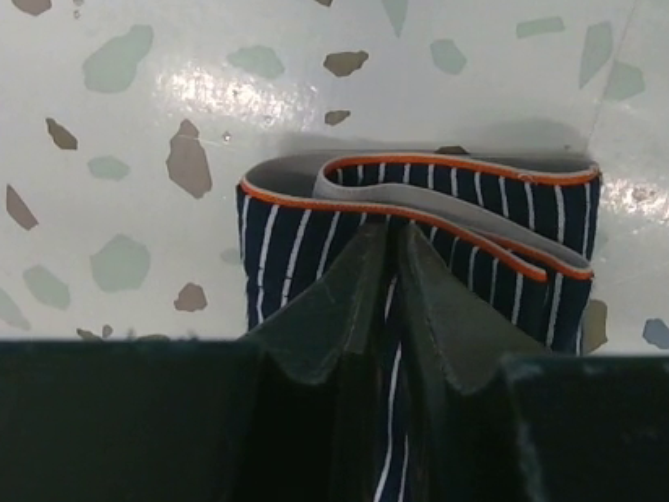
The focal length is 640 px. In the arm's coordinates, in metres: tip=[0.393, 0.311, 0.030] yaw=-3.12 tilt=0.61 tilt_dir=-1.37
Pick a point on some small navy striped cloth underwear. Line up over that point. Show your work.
Small navy striped cloth underwear: at (509, 223)
Where the gripper would land: (388, 236)
Error right in the picture ≈ 0.028 m
Error up in the picture ≈ 0.003 m
Picture right, in the arm's axes = (cos(yaw), sin(yaw)) = (cos(-3.12), sin(-3.12)) = (-1.000, -0.022)
Picture up, in the arm's axes = (-sin(yaw), cos(yaw)) = (0.022, -1.000)
Move = error right × picture right + error up × picture up = 0.028 × (-1.000, -0.022) + 0.003 × (0.022, -1.000) = (-0.028, -0.004) m
New position = tip + move = (0.393, 0.311) + (-0.028, -0.004) = (0.365, 0.307) m
Distance to move = √((-0.028)² + (-0.004)²) = 0.028 m
Lined up already (within 0.02 m)? 0.028 ≥ 0.02, so no
